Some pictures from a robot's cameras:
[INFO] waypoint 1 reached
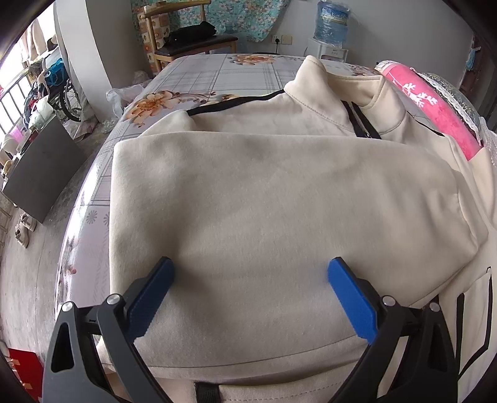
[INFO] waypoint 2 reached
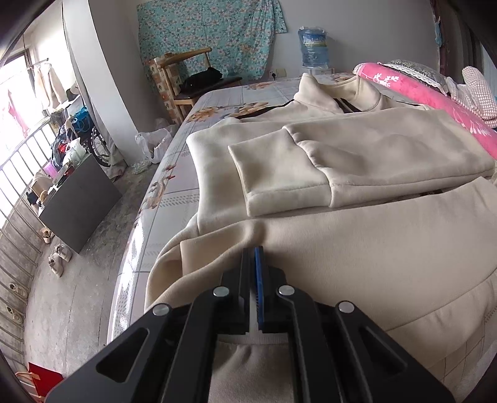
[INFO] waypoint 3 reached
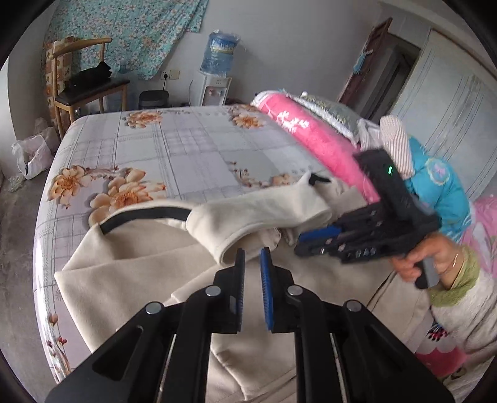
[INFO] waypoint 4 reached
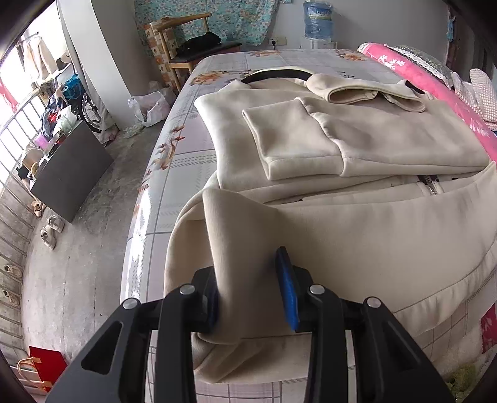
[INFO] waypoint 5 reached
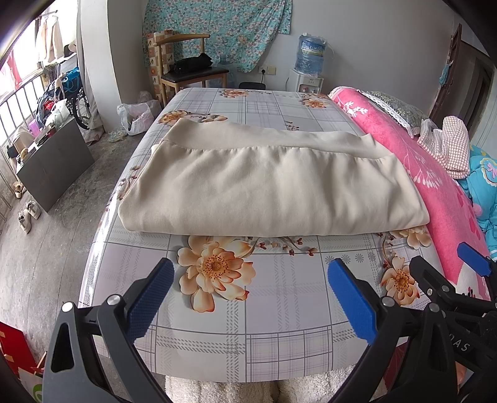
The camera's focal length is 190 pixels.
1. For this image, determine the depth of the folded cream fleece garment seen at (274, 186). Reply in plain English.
The camera is 25.5 centimetres from the folded cream fleece garment seen at (274, 186).
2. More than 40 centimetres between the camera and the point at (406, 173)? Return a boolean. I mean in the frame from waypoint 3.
true
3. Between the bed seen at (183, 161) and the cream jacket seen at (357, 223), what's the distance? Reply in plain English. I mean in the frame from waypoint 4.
It comes to 18.1 centimetres.
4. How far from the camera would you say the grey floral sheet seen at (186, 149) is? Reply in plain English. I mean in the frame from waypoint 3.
Roughly 34.4 centimetres from the viewpoint.
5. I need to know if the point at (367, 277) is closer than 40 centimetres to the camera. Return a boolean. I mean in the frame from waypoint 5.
true
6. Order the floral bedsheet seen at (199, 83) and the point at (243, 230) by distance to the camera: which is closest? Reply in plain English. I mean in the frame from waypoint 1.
The point at (243, 230), it seems.
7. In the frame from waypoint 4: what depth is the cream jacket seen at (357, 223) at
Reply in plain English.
Roughly 12.4 centimetres from the viewpoint.
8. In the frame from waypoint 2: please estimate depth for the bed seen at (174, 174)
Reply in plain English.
It's 23.8 centimetres away.
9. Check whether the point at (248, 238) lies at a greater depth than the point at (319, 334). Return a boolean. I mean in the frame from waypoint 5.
true
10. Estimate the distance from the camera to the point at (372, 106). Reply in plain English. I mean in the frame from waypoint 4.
It's roughly 19.7 centimetres from the lens.
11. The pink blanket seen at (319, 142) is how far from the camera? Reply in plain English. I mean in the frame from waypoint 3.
Roughly 49.9 centimetres from the viewpoint.
